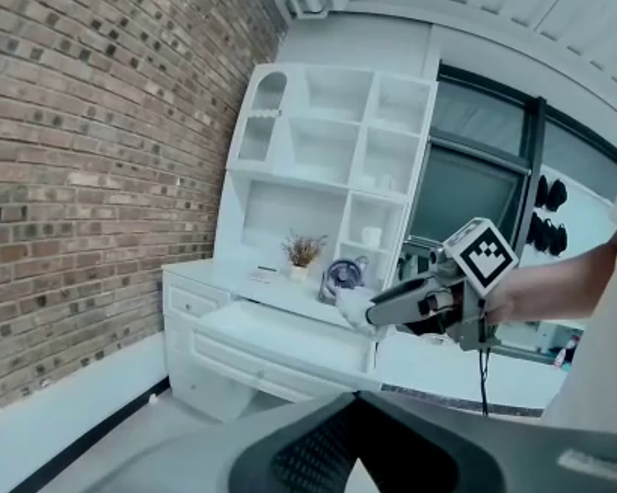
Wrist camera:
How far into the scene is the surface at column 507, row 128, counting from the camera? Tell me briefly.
Depth: 144.4 cm.
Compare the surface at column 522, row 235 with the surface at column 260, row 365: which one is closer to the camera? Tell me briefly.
The surface at column 260, row 365 is closer to the camera.
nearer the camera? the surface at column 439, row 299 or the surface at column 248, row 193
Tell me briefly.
That's the surface at column 439, row 299.
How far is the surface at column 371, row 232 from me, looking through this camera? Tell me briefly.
Approximately 111.1 cm.
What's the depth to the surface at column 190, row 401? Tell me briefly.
About 101.0 cm from the camera.
